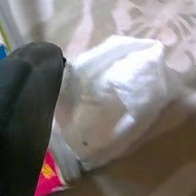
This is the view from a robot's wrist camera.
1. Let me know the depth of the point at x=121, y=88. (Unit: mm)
102 millimeters or so.
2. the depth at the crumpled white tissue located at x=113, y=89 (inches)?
Around 4.1 inches.
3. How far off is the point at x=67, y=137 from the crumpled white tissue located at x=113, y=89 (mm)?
Looks like 30 millimeters.
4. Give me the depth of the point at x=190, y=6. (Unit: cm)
I'd estimate 9.9 centimeters.
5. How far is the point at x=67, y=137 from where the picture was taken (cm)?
Its depth is about 11.9 centimeters.
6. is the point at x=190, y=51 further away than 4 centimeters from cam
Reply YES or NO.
YES
